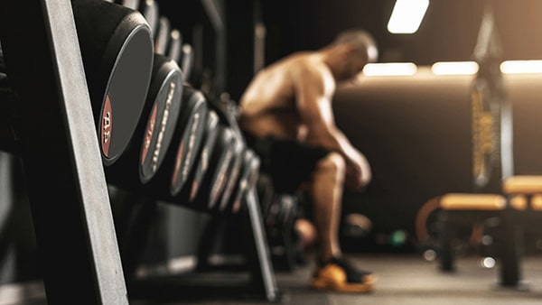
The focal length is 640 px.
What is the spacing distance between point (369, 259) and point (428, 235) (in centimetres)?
142

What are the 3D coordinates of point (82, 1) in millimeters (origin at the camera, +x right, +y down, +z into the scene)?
(-233, -187, 794)

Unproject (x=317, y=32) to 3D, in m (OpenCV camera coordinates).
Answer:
(0.59, -1.53, 8.19)

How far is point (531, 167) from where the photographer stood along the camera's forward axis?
8.50 meters

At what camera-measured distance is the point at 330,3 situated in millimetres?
7473

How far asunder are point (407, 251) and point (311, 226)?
1.55 meters

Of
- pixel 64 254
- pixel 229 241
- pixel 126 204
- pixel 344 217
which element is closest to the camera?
pixel 64 254

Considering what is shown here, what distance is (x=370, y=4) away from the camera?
24.7 feet

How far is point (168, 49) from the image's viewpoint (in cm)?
179

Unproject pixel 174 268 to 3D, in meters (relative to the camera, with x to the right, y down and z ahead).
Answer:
(-0.66, 0.79, 4.38)

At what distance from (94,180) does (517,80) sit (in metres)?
8.93

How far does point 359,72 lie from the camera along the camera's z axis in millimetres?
3615

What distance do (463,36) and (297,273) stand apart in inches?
189

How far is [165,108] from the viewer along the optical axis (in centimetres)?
113

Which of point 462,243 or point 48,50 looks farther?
point 462,243

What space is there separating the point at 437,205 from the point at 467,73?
1.88m

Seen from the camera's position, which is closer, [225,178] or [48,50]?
[48,50]

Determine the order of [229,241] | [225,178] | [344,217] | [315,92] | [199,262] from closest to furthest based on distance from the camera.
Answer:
[225,178]
[315,92]
[199,262]
[229,241]
[344,217]

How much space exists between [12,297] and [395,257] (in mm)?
5781

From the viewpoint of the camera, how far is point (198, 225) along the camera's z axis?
5344 millimetres

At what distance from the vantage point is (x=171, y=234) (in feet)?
14.1

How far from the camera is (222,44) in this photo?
658 centimetres

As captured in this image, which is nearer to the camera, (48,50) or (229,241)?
(48,50)
